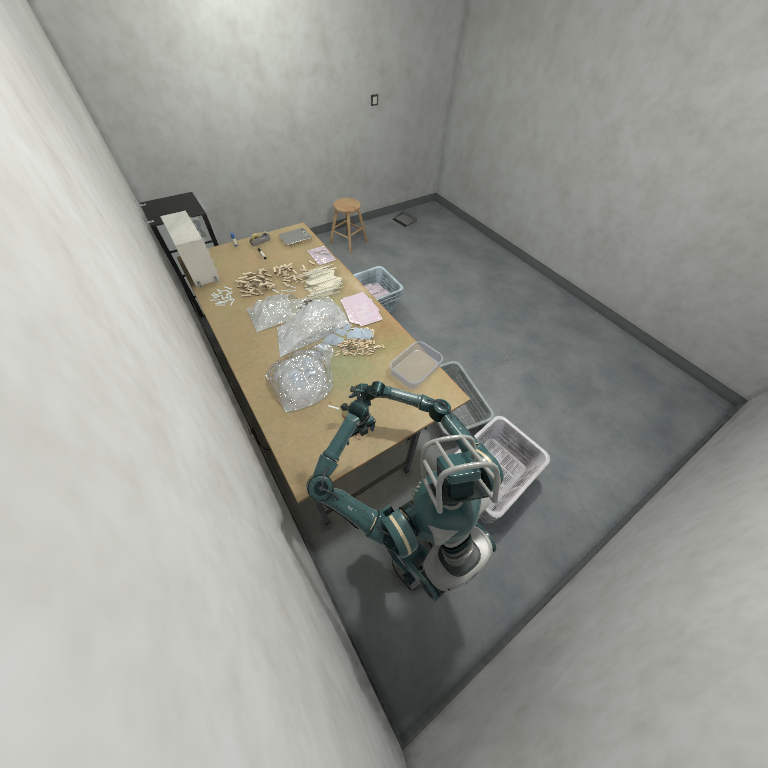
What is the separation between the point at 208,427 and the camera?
2.476 feet

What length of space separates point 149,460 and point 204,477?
0.619 feet

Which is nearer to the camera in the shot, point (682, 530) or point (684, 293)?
point (682, 530)

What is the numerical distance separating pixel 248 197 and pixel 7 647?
388.6cm

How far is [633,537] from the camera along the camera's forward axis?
1730 millimetres

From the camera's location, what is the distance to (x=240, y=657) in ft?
1.033

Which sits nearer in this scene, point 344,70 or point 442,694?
point 442,694

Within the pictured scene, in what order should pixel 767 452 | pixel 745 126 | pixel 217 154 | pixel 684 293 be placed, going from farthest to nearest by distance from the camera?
pixel 217 154 → pixel 684 293 → pixel 745 126 → pixel 767 452

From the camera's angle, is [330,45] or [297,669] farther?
[330,45]

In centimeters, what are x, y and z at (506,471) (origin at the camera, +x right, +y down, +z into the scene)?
(81.7, 58.4, 216.0)

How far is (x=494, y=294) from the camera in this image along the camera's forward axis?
3429 millimetres

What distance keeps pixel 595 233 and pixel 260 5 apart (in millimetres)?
3279

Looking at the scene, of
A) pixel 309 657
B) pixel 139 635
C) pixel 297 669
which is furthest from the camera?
pixel 309 657

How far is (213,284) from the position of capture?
2224 millimetres

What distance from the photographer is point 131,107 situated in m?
2.391

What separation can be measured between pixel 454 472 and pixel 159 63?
3421 millimetres

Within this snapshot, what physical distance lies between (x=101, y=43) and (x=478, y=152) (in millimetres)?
3358

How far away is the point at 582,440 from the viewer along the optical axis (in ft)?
8.071

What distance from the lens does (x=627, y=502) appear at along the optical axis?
2.199 metres

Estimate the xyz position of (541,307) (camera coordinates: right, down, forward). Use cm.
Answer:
(162.4, -78.9, 334.0)

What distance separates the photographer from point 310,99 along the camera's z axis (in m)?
2.964

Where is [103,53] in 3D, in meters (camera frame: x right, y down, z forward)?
(-1.866, -2.199, 2.155)

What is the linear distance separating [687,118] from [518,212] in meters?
1.492
